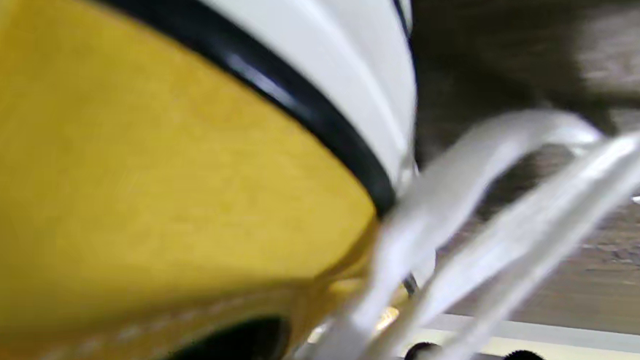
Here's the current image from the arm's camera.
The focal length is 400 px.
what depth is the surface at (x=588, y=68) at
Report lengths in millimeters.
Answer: 72
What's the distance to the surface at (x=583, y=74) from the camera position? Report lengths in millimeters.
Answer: 74
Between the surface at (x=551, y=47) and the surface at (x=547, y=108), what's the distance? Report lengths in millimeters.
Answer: 20
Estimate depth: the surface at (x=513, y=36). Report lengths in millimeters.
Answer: 69
